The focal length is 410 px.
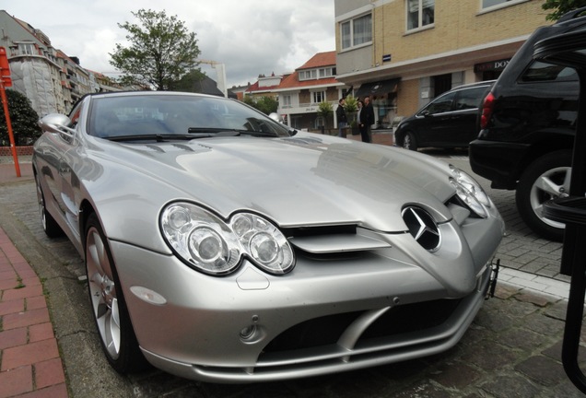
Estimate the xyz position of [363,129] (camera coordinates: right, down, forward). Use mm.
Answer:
(2061, -2034, 11977)

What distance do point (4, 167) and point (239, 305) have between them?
1507cm

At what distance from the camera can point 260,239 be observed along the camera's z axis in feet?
4.60

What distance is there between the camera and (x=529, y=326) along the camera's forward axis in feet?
6.79

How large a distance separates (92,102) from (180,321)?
7.16 ft

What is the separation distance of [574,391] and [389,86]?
21056mm

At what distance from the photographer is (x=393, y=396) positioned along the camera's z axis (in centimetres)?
156

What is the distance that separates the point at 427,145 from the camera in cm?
1000

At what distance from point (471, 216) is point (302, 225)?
0.97m

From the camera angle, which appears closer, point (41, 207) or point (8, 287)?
point (8, 287)

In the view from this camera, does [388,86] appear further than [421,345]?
Yes

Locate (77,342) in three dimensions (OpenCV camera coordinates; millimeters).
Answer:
(-1065, 709, 2027)

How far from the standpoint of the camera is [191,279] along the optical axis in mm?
1288

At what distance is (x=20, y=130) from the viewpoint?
1686cm

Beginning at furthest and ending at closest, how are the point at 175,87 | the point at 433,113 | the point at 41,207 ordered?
1. the point at 175,87
2. the point at 433,113
3. the point at 41,207

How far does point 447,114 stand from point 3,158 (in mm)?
15340

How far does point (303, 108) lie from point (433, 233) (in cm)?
5883

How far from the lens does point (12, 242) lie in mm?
3992

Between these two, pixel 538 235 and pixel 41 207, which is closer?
pixel 538 235

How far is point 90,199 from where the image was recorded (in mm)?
1820

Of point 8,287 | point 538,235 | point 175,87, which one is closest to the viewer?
point 8,287

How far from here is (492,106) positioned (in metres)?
3.58

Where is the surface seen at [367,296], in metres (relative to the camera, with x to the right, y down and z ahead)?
(0.25, 0.32, 1.36)
